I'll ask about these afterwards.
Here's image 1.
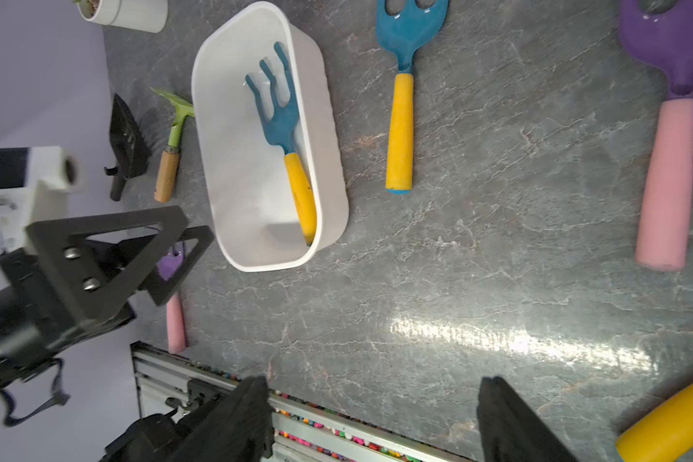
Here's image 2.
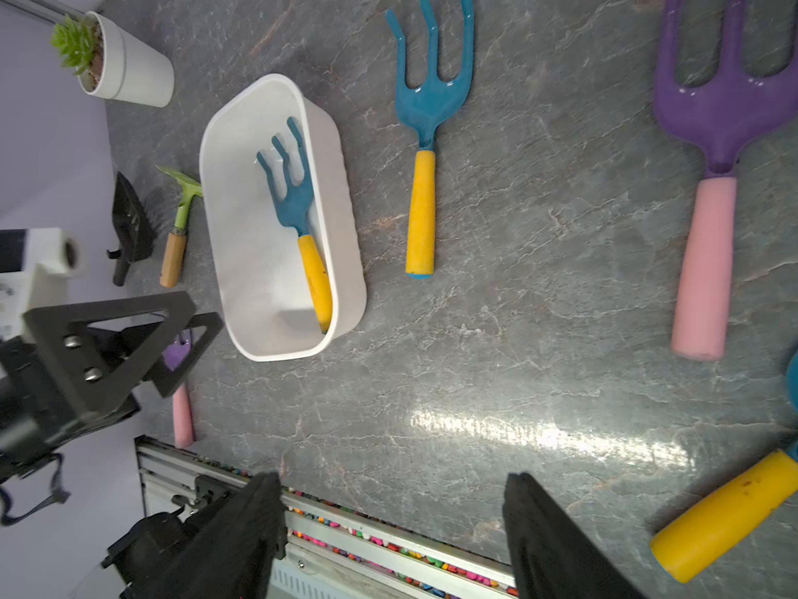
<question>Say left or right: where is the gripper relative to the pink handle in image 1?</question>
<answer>Left.</answer>
